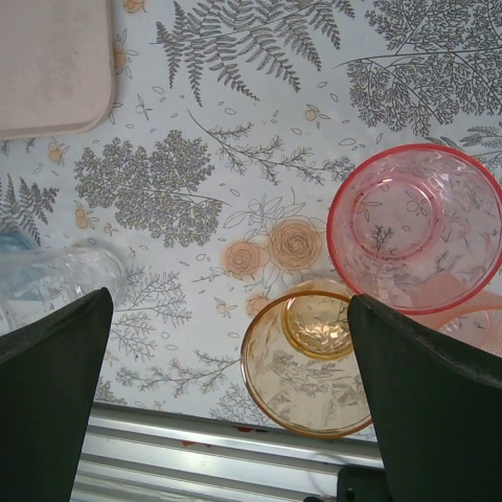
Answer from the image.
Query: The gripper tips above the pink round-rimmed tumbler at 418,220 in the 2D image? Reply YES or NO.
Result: NO
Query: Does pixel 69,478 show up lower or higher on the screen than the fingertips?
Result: lower
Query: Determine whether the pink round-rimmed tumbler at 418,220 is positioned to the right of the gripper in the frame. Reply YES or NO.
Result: YES
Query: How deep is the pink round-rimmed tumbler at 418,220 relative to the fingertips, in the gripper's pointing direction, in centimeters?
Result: 11.5 cm
